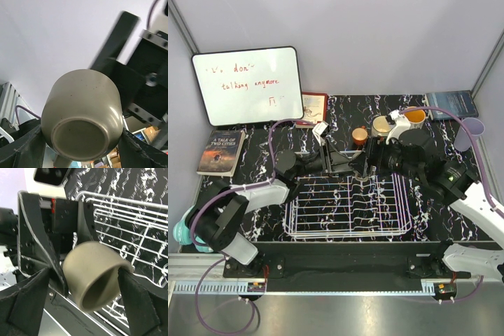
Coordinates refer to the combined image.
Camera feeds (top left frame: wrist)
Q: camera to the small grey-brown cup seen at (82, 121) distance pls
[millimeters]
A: From where the picture was taken, the small grey-brown cup seen at (82, 121) is about 109 millimeters away.
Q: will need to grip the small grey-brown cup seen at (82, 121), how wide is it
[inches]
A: The width across the small grey-brown cup seen at (82, 121) works out to 2.3 inches.
